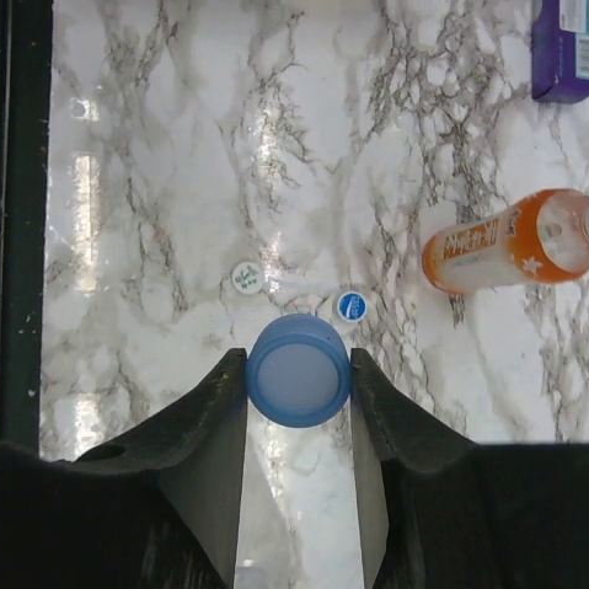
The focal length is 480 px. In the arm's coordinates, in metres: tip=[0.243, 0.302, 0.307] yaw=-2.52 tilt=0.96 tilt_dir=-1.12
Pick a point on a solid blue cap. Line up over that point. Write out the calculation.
Solid blue cap: at (298, 368)
Where the gripper would land: (300, 360)
Gap right in the picture ≈ -0.003 m
Gap up in the picture ≈ -0.002 m
Picture right, in the arm's axes = (cos(yaw), sin(yaw)) = (cos(-2.52), sin(-2.52)) = (-0.813, -0.582)
Picture up, in the arm's axes = (-sin(yaw), cos(yaw)) = (0.582, -0.813)
Move = gap right × picture right + gap up × picture up = -0.003 × (-0.813, -0.582) + (-0.002) × (0.582, -0.813) = (0.001, 0.003) m
Target = tip + move = (0.243, 0.302) + (0.001, 0.003) = (0.244, 0.305) m
Distance to move = √(0.001² + 0.003²) = 0.003 m
Already lined up (within 0.02 m)? 0.003 < 0.02, so yes
